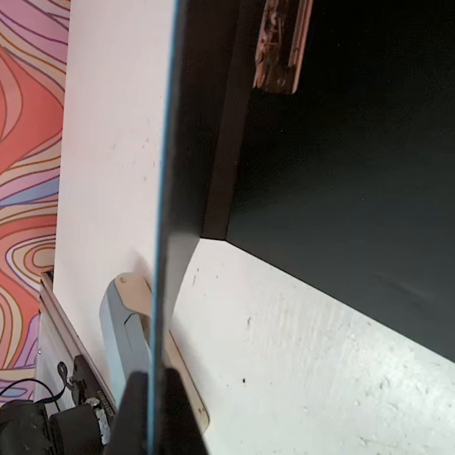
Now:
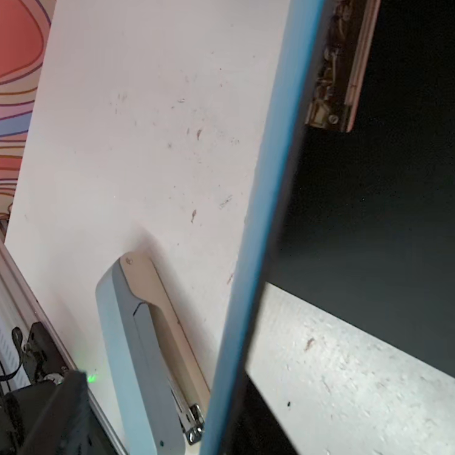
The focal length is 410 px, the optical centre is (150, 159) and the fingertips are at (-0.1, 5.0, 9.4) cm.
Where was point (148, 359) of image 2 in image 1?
[135, 359]
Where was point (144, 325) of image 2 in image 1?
[134, 332]
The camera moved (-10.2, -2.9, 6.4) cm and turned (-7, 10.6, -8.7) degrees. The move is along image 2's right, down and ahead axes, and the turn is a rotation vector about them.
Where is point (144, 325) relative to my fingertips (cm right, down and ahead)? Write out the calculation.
In image 1: (134, 332)
Lens distortion: small
With the camera's turn undone = (134, 332) rotated by (7, -10.6, 8.7) degrees = (37, 270)
Shift in x = 37 - 144 = -107 px
Pixels from centre = 37 - 150 = -113 px
Depth = (focal length · move right - pixels from centre · move ahead) / shift = (410 · (-10.2) - (-113) · 6.4) / (-107) = (-4182 - (-723.2)) / (-107) = -3458.8 / (-107) = 32.3 cm
Right of the camera ≈ -0.5 cm
Down from the camera ≈ 12.3 cm
Offset = (right, down, depth) - fingertips = (-0.5, 12.3, 32.3) - (-0.1, 5.0, 9.4) = (-0.4, 7.3, 22.9) cm
Would closing now pinch that exact spot? no
